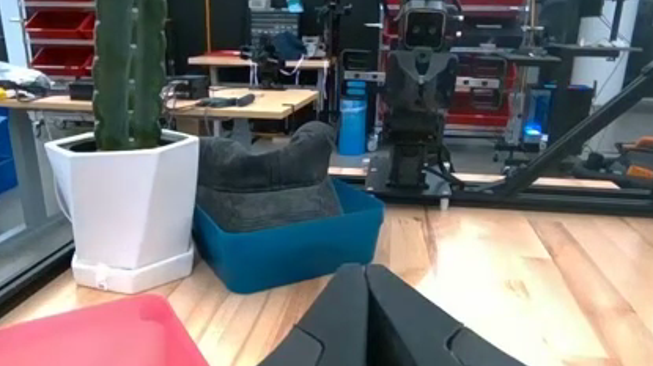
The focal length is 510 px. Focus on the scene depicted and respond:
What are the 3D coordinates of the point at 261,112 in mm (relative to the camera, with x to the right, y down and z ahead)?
(-256, -278, 2021)

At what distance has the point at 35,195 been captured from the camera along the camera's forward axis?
295.4 centimetres

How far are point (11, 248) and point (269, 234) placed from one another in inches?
109.81

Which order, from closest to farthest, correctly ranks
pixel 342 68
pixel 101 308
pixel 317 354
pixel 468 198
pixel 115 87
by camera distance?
pixel 317 354 < pixel 101 308 < pixel 115 87 < pixel 468 198 < pixel 342 68

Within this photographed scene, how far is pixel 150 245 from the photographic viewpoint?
497 mm

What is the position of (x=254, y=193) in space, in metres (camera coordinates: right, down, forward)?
(-0.081, 0.013, 0.565)

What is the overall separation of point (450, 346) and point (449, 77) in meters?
0.565

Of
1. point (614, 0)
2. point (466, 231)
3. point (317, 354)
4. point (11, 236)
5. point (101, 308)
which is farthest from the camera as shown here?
point (614, 0)

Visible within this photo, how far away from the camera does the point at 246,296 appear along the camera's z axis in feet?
1.644

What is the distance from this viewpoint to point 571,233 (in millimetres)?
671

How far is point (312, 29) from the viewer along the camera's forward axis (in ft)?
17.252

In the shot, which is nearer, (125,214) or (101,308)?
(101,308)

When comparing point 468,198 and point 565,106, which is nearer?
point 468,198

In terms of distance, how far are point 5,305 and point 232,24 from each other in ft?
17.331

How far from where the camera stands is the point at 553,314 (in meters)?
0.473

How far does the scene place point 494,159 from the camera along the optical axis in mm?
4429

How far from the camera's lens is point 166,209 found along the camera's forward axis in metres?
0.500

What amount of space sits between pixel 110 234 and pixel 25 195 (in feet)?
9.518

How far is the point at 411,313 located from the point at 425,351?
1.2cm

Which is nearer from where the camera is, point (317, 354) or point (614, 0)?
point (317, 354)

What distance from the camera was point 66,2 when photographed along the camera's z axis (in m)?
5.207

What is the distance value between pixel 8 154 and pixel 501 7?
4.234m

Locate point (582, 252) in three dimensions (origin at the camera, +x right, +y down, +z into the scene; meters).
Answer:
(0.310, 0.084, 0.615)
